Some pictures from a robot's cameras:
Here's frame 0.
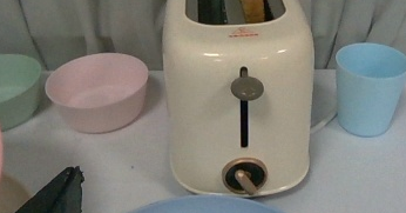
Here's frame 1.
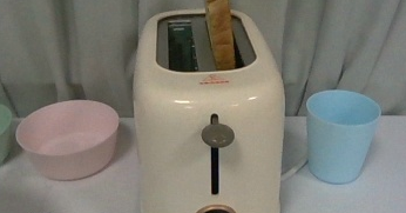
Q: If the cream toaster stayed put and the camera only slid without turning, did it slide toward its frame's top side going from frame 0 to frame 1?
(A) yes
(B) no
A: A
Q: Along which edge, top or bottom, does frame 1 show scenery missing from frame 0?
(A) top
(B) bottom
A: A
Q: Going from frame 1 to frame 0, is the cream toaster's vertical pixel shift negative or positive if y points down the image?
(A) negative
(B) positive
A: A
